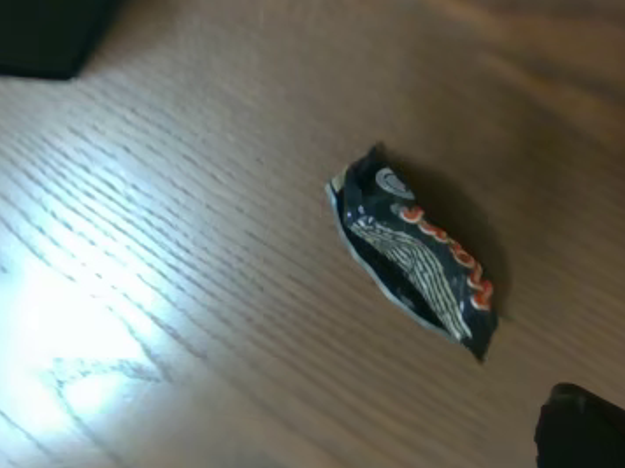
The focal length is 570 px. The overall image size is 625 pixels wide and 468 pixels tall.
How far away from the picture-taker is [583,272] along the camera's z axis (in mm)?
222

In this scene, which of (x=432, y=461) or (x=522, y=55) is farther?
(x=432, y=461)

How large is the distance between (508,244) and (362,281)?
56 millimetres

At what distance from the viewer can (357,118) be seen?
0.217 metres

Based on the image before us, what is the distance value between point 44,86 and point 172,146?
6.0 cm

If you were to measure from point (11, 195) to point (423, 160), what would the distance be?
17.3 centimetres

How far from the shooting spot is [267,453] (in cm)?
25.0

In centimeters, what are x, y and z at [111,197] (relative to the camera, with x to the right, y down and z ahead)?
(-8.4, -1.5, 23.2)

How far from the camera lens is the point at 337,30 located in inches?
8.31

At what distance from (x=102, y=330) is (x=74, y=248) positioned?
0.127 feet

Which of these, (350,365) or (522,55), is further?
(350,365)

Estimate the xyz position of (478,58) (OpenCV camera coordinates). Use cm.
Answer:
(5.9, -6.3, 21.0)

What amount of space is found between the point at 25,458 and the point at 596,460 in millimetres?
263

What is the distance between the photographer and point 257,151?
223 millimetres

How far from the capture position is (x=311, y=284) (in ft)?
0.762

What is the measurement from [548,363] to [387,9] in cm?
14.8

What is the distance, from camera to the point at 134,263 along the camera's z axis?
237 mm

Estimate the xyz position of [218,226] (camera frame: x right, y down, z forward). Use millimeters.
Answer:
(-39, -3, 231)

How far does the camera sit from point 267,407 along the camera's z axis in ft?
0.804

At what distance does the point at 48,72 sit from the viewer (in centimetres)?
20.4

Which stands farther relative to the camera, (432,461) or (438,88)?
(432,461)
